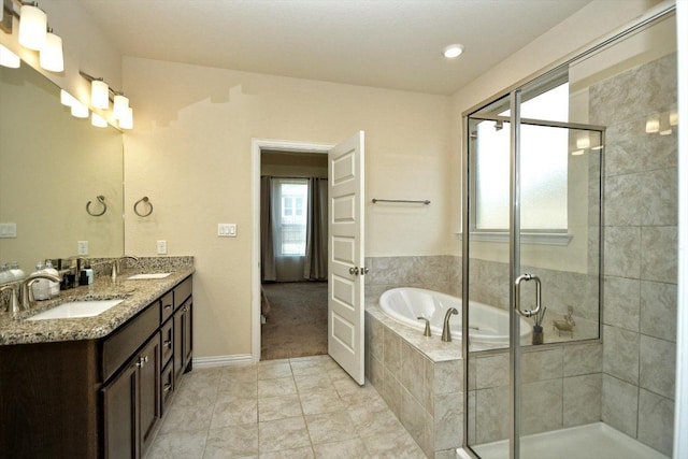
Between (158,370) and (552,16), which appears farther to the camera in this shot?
(552,16)

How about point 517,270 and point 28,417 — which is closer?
point 28,417

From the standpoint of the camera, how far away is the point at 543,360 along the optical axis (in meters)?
1.62

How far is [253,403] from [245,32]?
2.64 m

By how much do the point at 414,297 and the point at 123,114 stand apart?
2.88 m

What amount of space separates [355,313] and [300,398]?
0.72 meters

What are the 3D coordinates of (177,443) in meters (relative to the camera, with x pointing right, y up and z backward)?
(-0.94, -1.21, -1.77)

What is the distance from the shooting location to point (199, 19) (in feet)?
6.89

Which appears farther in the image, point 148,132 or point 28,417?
point 148,132

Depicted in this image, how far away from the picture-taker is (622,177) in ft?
5.06

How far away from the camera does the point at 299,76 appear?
2910 mm

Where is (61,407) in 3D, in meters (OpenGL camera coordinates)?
(-0.96, -0.61, -1.06)

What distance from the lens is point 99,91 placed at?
2.07m

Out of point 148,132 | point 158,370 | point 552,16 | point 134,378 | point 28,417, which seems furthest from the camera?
point 148,132

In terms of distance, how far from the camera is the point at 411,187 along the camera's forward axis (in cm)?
327

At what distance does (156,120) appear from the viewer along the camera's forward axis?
2.62 m

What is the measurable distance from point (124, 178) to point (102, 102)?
0.67 metres

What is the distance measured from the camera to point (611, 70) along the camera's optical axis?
155 centimetres

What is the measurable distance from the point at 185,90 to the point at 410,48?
1.92 meters

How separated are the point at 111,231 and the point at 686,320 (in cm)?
310

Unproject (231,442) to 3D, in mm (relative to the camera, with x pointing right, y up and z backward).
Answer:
(-644, -1221, -1788)

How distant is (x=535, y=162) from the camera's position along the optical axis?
171cm

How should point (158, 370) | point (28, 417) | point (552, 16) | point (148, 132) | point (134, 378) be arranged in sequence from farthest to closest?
1. point (148, 132)
2. point (552, 16)
3. point (158, 370)
4. point (134, 378)
5. point (28, 417)
